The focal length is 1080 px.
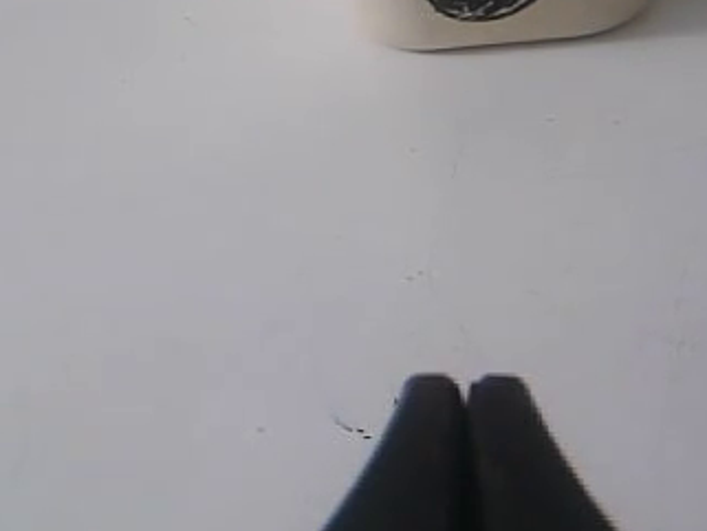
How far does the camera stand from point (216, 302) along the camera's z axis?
399 millimetres

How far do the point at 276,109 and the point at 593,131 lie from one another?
0.15 metres

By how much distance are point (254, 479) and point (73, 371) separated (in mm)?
86

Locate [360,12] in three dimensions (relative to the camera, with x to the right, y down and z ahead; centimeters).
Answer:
(0.3, -12.4, 52.3)

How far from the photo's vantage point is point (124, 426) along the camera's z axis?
0.36 meters

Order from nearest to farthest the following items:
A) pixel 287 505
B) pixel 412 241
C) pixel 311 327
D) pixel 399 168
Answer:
pixel 287 505 < pixel 311 327 < pixel 412 241 < pixel 399 168

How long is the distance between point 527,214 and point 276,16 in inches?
9.06

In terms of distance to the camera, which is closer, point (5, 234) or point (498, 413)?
point (498, 413)

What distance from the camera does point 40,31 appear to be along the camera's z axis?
60.3cm

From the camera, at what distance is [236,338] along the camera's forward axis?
38.2 cm

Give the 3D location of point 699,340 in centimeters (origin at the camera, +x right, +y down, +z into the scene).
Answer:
(11.2, 2.4, 34.7)

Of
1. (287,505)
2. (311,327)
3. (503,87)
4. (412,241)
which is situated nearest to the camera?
(287,505)

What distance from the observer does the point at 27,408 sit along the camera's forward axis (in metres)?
0.37

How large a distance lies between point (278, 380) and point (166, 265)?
0.272ft

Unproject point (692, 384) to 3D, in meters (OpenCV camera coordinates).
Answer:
(0.105, 0.037, 0.334)

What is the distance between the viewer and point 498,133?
1.510ft

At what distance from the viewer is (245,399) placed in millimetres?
358

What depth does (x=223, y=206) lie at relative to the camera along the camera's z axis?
0.45m

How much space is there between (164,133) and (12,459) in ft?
0.62

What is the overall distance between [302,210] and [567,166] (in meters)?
0.11

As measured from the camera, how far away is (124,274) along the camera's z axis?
421mm

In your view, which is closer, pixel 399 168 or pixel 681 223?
pixel 681 223

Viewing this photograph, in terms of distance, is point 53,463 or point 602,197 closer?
point 53,463
